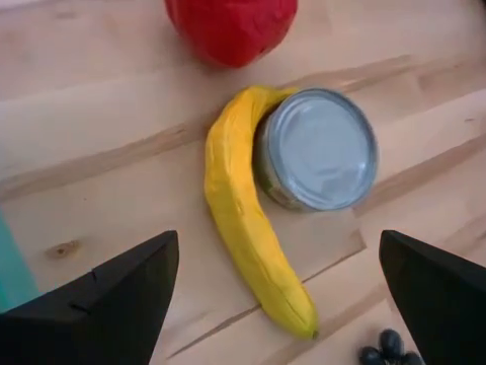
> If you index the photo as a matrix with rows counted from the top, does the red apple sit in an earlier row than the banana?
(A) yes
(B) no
A
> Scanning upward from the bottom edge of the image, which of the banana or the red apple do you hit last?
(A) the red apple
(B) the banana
A
